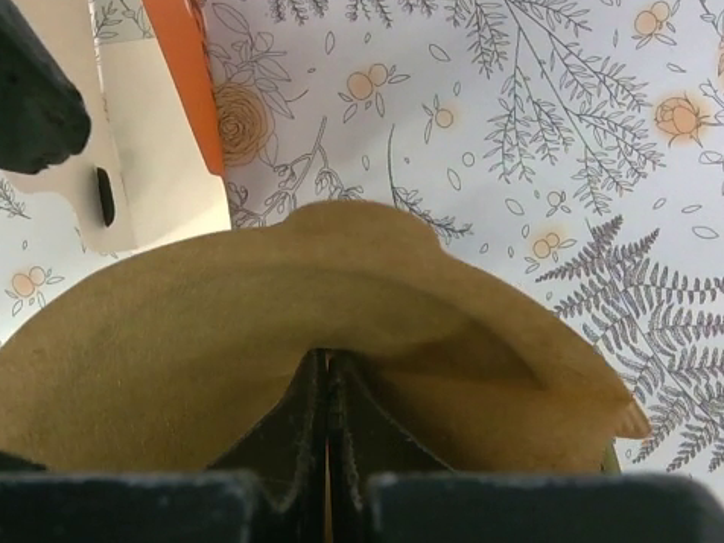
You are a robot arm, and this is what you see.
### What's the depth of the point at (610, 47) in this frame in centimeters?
28

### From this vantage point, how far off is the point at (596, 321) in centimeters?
30

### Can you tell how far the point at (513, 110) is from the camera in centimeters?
28

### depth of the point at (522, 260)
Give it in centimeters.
29

